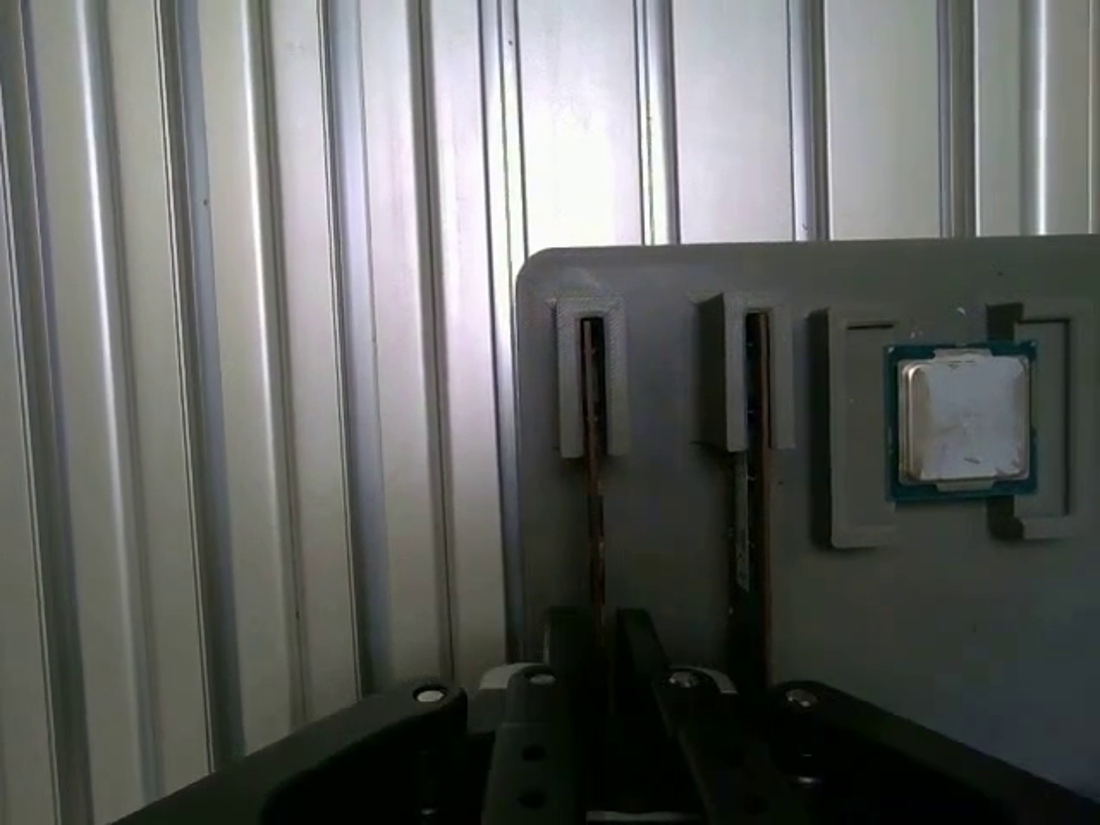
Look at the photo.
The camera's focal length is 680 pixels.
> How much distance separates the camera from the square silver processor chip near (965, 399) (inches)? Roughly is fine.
6 inches
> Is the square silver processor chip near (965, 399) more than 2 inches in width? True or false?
false
